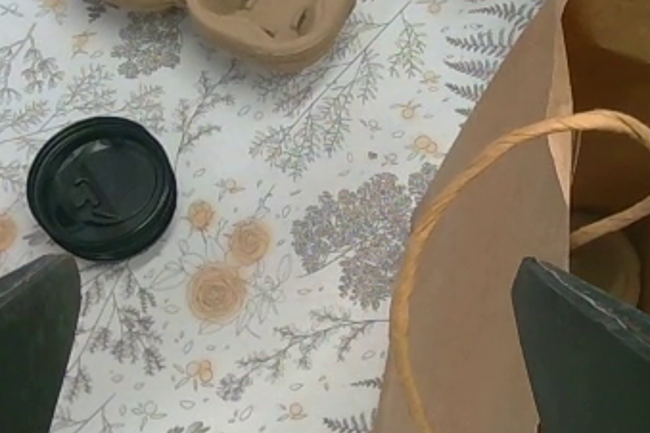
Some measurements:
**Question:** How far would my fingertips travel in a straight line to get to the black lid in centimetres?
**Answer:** About 37 cm

